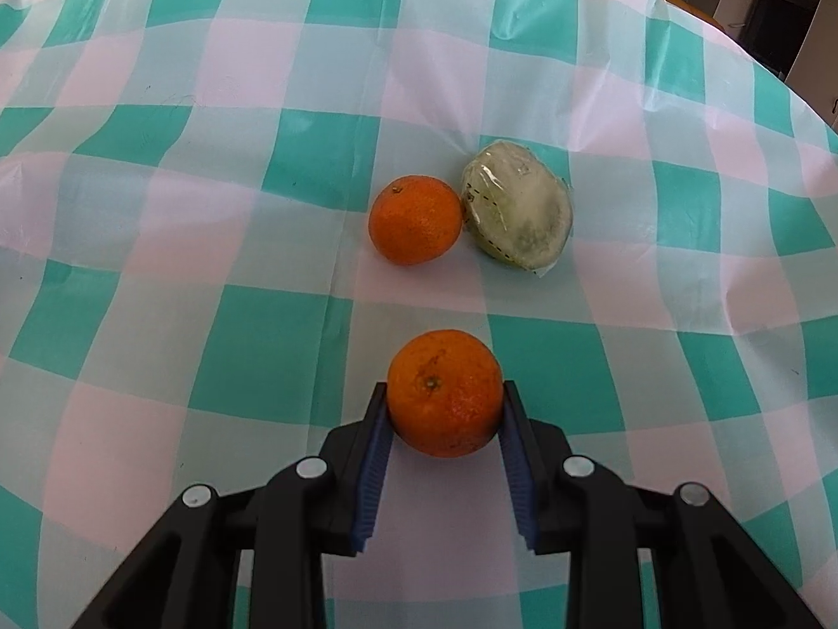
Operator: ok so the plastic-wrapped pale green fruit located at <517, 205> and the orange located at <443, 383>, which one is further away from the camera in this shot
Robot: plastic-wrapped pale green fruit
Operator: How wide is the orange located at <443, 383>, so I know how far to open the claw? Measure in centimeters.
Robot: 3.2
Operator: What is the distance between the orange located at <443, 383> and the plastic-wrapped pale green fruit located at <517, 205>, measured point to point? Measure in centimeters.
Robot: 10.6
